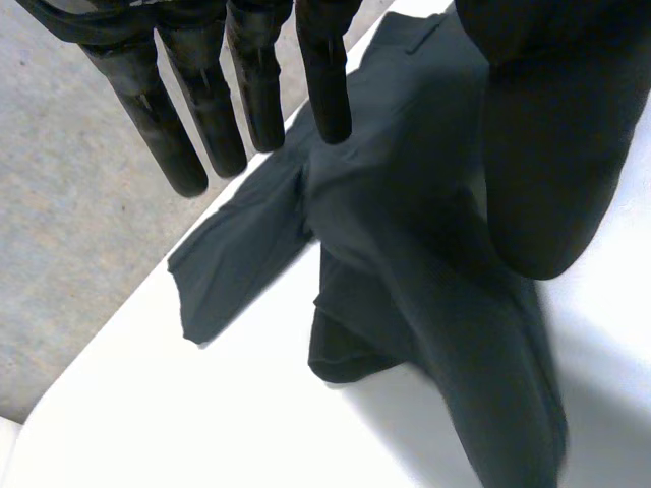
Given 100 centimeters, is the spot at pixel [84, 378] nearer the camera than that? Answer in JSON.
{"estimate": true}

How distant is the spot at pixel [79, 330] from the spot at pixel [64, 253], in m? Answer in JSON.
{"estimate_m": 0.128}

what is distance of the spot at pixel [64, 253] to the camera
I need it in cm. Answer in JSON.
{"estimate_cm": 60.3}

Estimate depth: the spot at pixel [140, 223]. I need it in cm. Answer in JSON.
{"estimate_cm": 64.5}

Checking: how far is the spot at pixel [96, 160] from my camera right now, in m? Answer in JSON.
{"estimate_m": 0.598}

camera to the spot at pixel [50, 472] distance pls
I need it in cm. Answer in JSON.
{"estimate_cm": 47.8}

